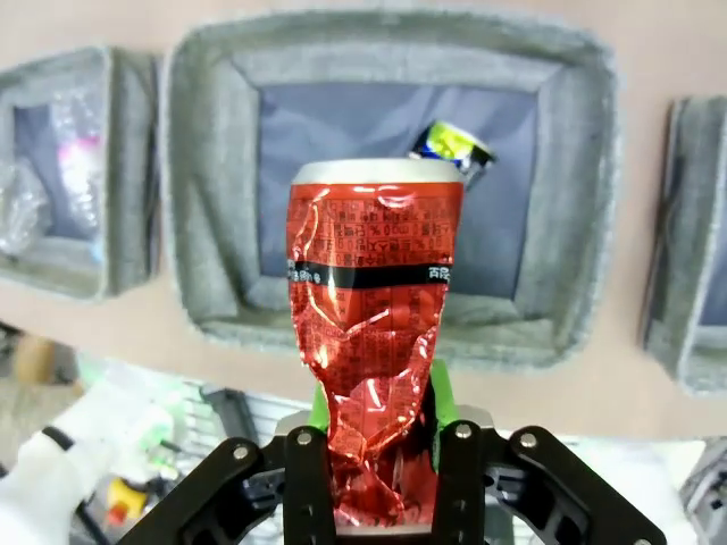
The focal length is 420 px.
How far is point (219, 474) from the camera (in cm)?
9.0
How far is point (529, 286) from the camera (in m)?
0.30
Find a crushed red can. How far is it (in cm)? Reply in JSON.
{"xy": [372, 221], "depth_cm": 9.7}
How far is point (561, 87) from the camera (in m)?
0.25
